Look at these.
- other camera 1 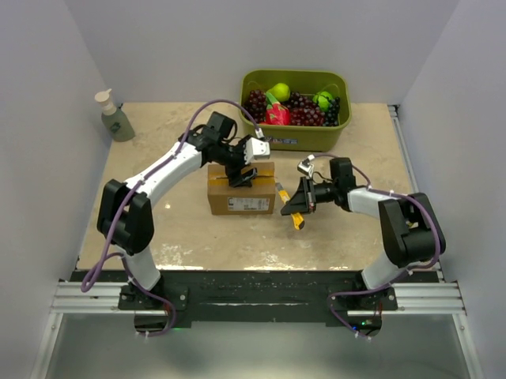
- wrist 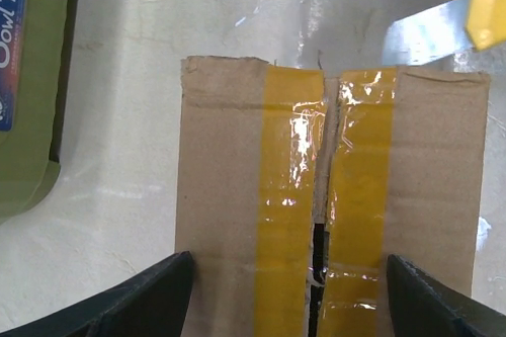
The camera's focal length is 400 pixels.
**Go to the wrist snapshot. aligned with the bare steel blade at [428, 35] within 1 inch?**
No.

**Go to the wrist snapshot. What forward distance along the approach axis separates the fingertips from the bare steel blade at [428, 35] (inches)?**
2.4

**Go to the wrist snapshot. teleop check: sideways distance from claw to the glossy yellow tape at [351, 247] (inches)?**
right by 0.9

